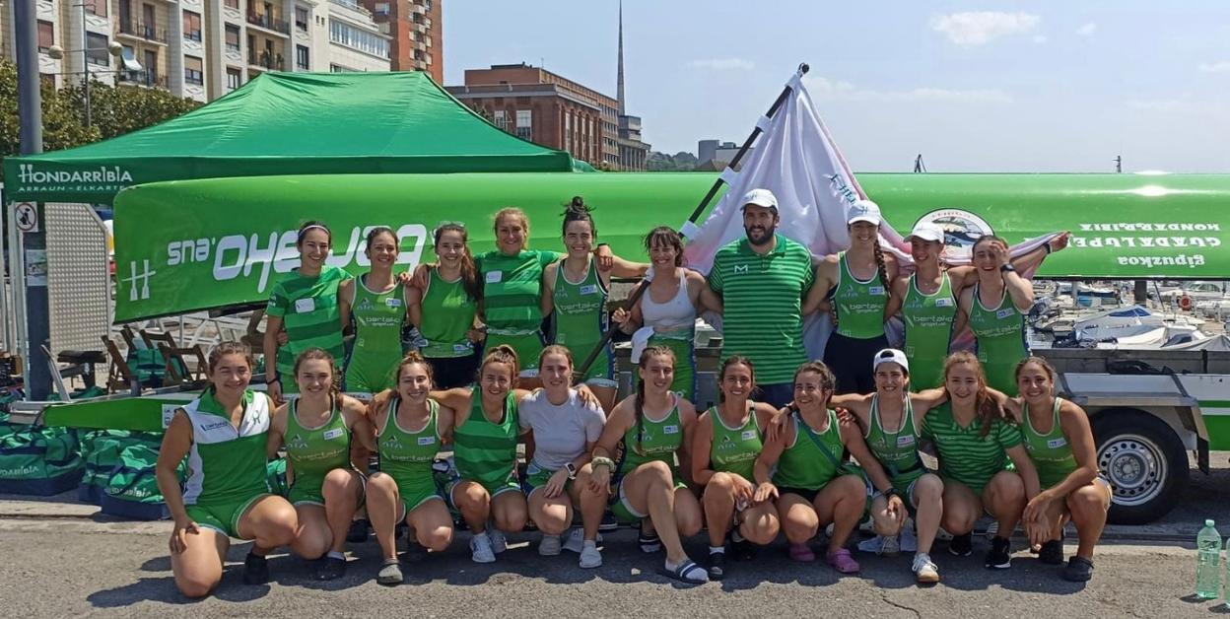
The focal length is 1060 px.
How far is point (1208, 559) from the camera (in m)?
4.941
